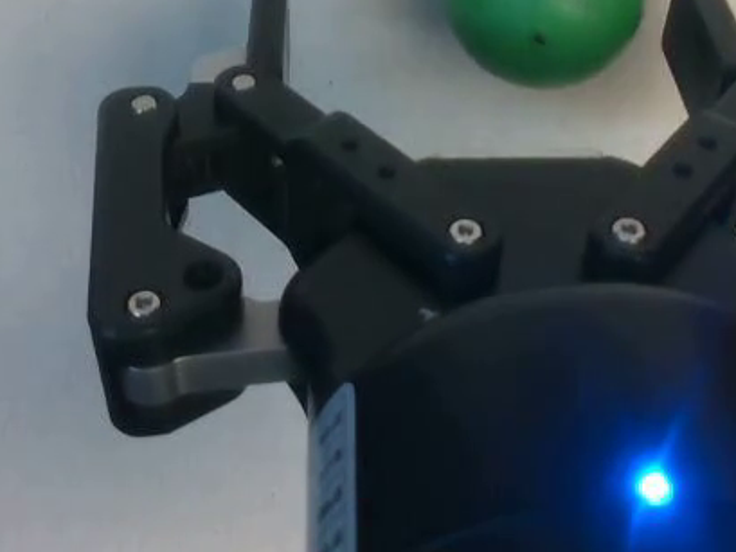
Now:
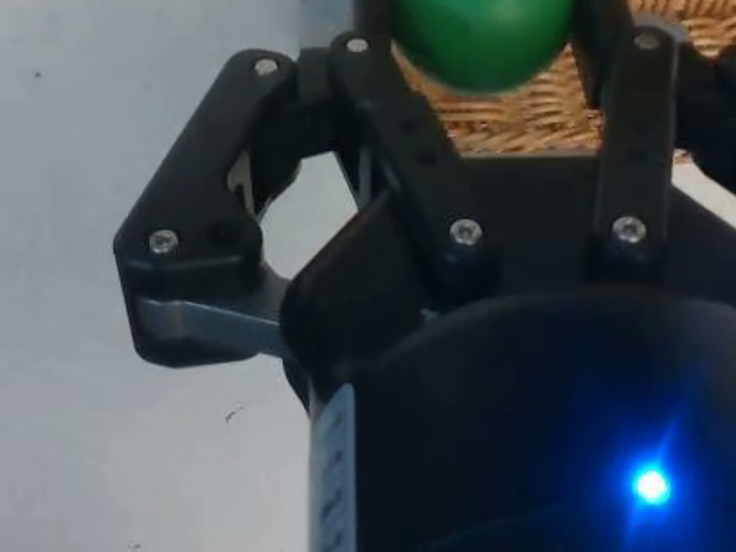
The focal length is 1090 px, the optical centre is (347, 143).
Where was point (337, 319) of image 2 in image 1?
moved
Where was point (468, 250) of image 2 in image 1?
moved
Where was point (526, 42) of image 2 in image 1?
moved
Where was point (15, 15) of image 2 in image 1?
hidden
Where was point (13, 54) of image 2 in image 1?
hidden
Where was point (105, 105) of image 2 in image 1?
hidden
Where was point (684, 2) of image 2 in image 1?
out of view
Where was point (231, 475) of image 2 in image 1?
out of view
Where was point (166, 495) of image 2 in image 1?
out of view
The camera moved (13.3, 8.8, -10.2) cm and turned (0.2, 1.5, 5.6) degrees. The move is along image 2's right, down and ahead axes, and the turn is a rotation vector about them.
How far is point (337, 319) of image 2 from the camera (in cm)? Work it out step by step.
In image 1: it moved, so can't triangulate
Depth ~ 13.5 cm
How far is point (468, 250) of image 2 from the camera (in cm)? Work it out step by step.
In image 1: it moved, so can't triangulate
Depth ~ 13.4 cm
